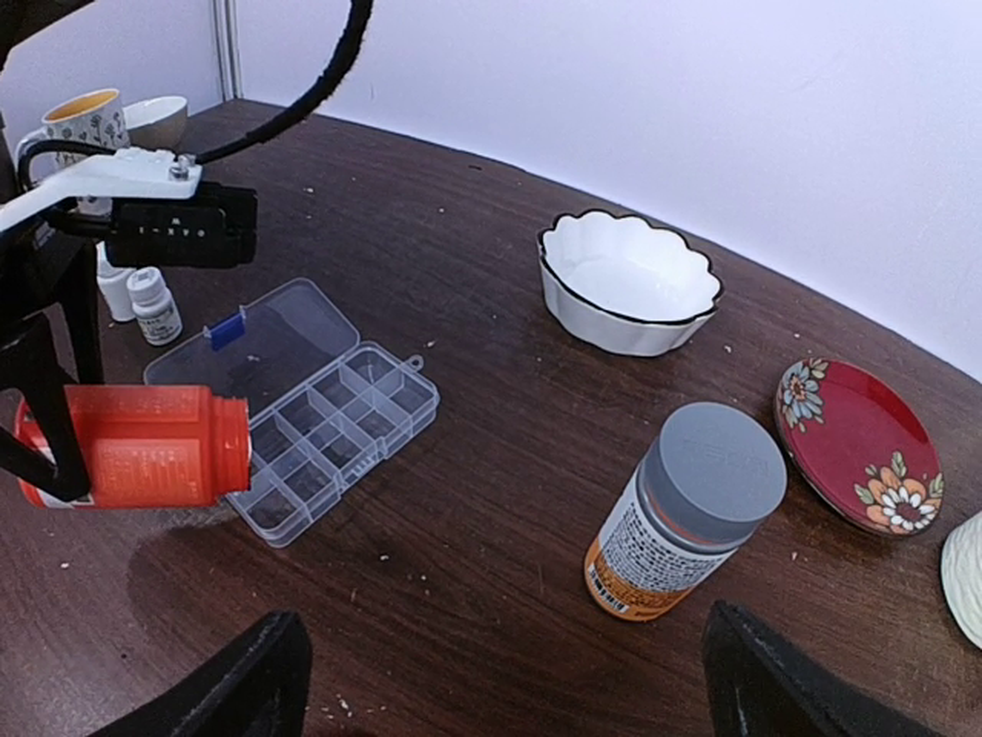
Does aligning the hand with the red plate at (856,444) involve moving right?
yes
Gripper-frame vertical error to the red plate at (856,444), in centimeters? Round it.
down by 9
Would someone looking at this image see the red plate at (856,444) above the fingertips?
yes
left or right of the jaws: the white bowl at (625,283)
right
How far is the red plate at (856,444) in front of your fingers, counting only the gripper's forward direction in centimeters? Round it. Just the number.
20
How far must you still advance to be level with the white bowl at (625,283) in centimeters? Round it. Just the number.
34
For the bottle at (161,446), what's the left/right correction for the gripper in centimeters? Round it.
left by 13
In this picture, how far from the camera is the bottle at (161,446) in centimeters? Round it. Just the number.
17
